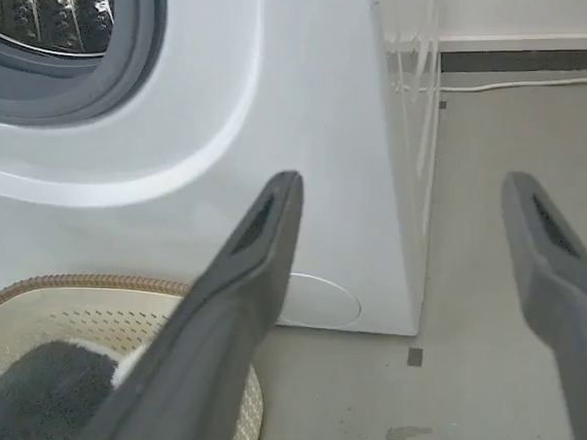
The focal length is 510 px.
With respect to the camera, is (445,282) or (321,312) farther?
(445,282)

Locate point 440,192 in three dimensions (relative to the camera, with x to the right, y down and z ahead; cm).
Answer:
(21.4, -3.9, 71.6)

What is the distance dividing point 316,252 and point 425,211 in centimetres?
18.8

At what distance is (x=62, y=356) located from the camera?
0.536 metres

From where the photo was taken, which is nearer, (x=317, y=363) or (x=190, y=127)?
(x=190, y=127)

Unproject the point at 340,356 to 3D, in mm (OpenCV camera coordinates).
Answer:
(56, 156, 602)

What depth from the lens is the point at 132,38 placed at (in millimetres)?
354

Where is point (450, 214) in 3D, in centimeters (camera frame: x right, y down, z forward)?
(21.9, -0.7, 68.7)

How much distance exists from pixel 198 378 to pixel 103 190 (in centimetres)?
45.7

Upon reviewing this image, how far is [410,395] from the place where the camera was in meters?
0.553

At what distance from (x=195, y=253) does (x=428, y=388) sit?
0.284m

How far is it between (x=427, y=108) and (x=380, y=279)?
0.254 meters

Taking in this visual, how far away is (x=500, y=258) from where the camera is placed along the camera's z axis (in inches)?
24.60

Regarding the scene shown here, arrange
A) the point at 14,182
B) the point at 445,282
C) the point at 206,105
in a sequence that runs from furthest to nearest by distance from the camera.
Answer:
the point at 445,282 > the point at 14,182 > the point at 206,105

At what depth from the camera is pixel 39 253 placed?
60.5 centimetres

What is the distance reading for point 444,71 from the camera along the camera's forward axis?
35.00 inches

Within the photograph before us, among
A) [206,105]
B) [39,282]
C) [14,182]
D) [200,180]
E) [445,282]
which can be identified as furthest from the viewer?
[445,282]

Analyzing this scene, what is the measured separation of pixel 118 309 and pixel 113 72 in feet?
0.924

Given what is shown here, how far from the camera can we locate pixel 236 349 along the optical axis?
7.9 cm

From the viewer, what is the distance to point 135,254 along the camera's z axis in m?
0.552

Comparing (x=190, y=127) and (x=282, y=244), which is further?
(x=190, y=127)

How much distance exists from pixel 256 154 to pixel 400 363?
1.054ft

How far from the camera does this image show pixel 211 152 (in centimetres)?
40.7
